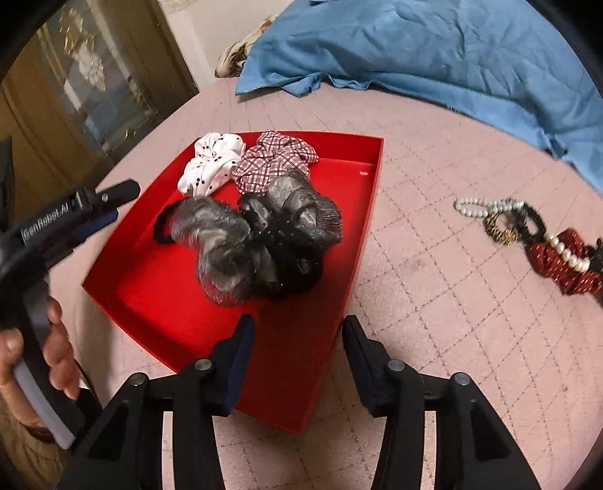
For the red tray near <158, 302> and the red checked scrunchie near <275, 155>, which is farther from the camera?
A: the red checked scrunchie
B: the red tray
A
For point <438, 312> and the white spotted scrunchie near <211, 162>, which is farther from the camera?
A: the white spotted scrunchie near <211, 162>
B: point <438, 312>
A
For point <121, 268> and point <438, 252>, which is farther from the camera?
A: point <438, 252>
B: point <121, 268>
B
For point <477, 195> and point <461, 329>, which is farther from the camera?
A: point <477, 195>
B: point <461, 329>
A
For point <425, 227> and point <215, 297>, which is farther from the camera?
A: point <215, 297>
B: point <425, 227>
B
How far is the red tray near <158, 302> from the red checked scrunchie near <275, 155>?
A: 6.5 inches
B: 26.0 inches
C: 16.4 inches
D: 10.4 inches
A
